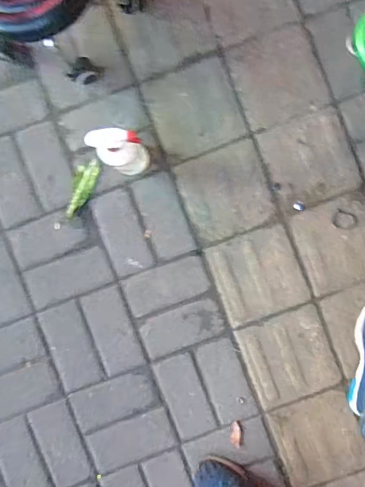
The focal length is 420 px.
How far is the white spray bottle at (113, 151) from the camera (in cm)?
83.1
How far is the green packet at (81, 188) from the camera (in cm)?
92.6
